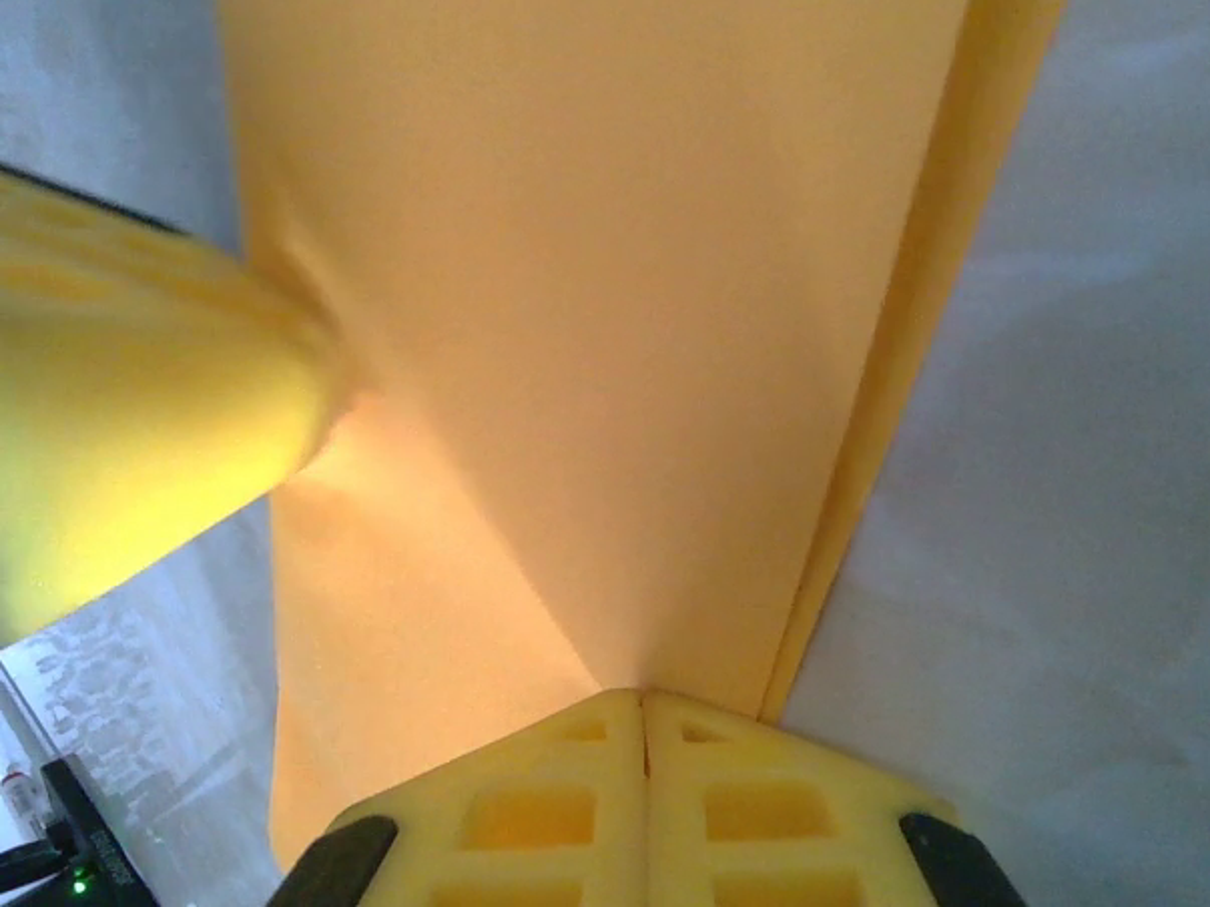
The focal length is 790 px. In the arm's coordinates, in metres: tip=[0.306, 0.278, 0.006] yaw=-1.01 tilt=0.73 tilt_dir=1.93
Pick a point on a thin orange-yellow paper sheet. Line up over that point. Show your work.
Thin orange-yellow paper sheet: at (586, 189)
Spot straight below the gripper: (647, 732)
Offset right in the image ≈ -0.007 m
Offset up in the image ≈ 0.061 m
Image right, in the arm's axes = (cos(yaw), sin(yaw)) = (cos(-1.01), sin(-1.01)) = (0.532, -0.847)
Image up, in the arm's axes = (-sin(yaw), cos(yaw)) = (0.847, 0.532)
Move = offset right × image right + offset up × image up = -0.007 × (0.532, -0.847) + 0.061 × (0.847, 0.532) = (0.048, 0.038) m
New position = tip + move = (0.306, 0.278) + (0.048, 0.038) = (0.354, 0.316) m
Distance to move = √(0.048² + 0.038²) = 0.061 m
Lined up before moving (within 0.02 m)? 0.061 ≥ 0.02, so no
